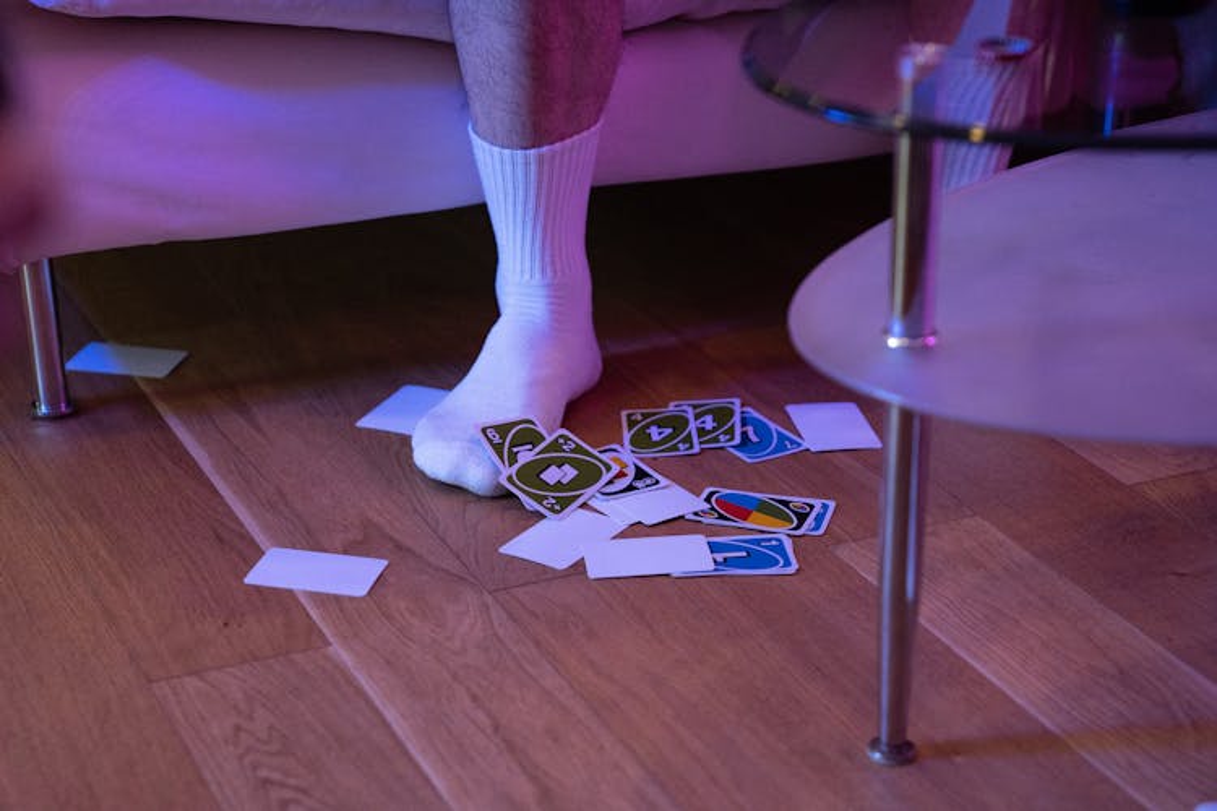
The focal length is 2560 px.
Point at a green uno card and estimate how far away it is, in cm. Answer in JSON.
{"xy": [559, 476], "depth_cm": 173.1}
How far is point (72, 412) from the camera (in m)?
1.853
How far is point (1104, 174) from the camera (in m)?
1.558
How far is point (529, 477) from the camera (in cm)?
172.4
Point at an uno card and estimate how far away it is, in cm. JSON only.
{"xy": [765, 511], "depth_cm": 169.6}
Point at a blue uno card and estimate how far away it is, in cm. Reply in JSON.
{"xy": [748, 557], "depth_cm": 164.4}
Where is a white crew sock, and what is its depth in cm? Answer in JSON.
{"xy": [526, 308], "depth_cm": 182.7}
